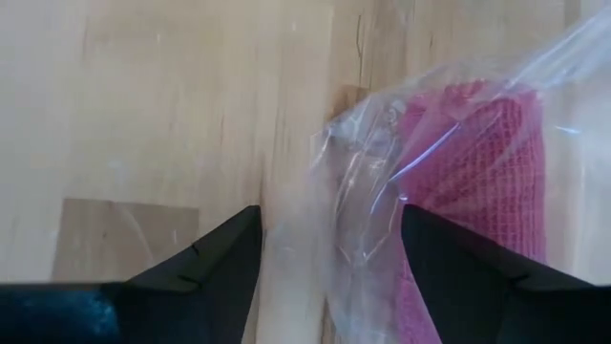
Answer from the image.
[INFO] the bandage at x=477, y=163 side-to-side offset from the gripper axis (m): 0.051 right
[INFO] fingertip approach distance the bandage at x=477, y=163 (m): 0.008
